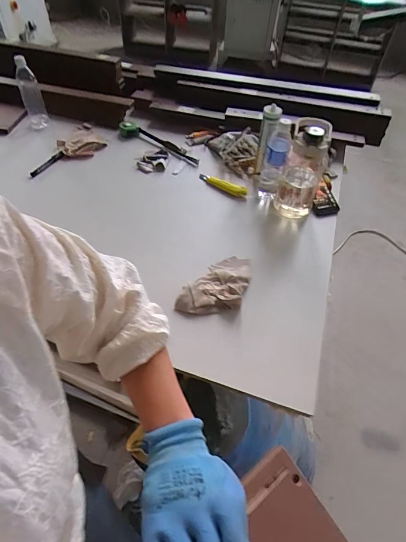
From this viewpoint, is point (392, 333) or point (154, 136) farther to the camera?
point (392, 333)

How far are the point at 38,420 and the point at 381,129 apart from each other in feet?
4.371

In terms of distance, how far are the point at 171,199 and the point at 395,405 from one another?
1.285 m

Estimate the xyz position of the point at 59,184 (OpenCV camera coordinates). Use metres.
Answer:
(-0.529, -0.319, 1.224)

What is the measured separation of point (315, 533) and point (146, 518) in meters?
0.169

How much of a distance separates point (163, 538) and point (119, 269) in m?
0.269

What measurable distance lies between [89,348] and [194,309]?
351 millimetres

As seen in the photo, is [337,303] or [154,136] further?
[337,303]

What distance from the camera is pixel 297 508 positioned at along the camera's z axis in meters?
0.331

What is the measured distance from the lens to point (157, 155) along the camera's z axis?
1.107 metres

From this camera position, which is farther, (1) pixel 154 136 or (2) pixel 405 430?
(2) pixel 405 430

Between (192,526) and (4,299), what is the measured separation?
9.34 inches

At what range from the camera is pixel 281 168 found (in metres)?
0.925

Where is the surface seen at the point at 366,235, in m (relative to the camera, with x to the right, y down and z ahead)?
(1.052, -0.231, 2.130)

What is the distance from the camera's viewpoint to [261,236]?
1005 millimetres

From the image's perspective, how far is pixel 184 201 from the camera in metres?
1.078

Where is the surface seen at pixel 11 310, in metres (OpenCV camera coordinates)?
(-0.136, 0.028, 0.236)

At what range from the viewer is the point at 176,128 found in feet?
4.408

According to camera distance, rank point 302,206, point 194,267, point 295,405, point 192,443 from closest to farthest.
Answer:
point 192,443 < point 295,405 < point 302,206 < point 194,267

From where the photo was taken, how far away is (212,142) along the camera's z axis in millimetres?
1163

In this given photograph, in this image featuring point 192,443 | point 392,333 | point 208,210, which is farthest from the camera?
point 392,333

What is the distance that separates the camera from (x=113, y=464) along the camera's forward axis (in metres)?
1.198

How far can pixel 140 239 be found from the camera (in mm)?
1205
